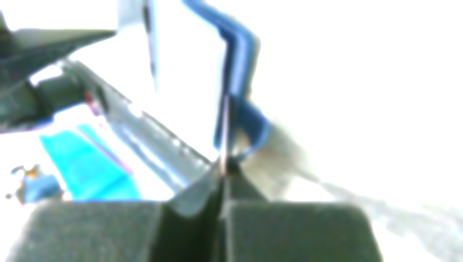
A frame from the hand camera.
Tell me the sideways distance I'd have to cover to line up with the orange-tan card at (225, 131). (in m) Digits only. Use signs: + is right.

-0.001

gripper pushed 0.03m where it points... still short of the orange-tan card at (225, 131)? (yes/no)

no

